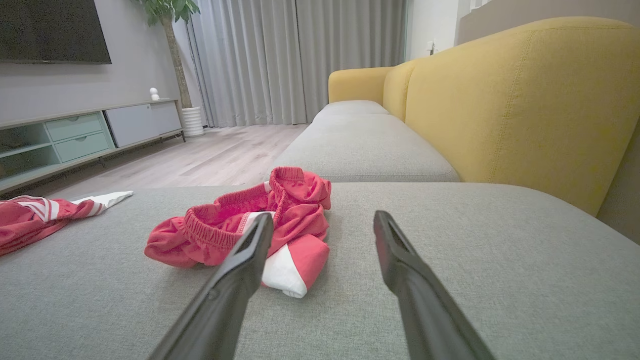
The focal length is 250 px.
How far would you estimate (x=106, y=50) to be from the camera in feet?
7.607

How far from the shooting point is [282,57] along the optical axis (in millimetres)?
3557

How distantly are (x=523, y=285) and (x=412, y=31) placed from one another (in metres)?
3.259

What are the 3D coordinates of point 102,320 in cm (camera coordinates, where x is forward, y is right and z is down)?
(21.9, -20.7, 13.4)

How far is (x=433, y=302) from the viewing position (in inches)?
2.47

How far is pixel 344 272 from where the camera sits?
254 millimetres

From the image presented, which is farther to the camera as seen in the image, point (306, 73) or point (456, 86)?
point (306, 73)

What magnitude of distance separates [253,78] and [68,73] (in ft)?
6.875

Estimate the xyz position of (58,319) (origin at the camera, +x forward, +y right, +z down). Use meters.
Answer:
(0.222, -0.258, 0.137)

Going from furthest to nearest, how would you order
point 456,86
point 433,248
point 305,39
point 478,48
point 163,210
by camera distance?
point 305,39, point 456,86, point 478,48, point 163,210, point 433,248

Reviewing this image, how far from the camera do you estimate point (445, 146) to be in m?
0.829

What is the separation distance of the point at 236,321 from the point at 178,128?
3.300 m

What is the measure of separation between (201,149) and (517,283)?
279.3cm

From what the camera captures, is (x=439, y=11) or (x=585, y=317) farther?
(x=439, y=11)

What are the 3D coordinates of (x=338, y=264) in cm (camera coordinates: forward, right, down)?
(26.5, 2.0, 9.2)

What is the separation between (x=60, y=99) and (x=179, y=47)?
1.807 metres

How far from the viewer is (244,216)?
11.55 inches

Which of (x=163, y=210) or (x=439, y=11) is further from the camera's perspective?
(x=439, y=11)

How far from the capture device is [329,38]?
342.1 cm

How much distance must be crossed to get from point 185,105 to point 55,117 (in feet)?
5.519

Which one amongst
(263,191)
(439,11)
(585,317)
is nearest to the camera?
(585,317)

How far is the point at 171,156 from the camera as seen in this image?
2375 mm

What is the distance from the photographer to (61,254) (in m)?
0.315
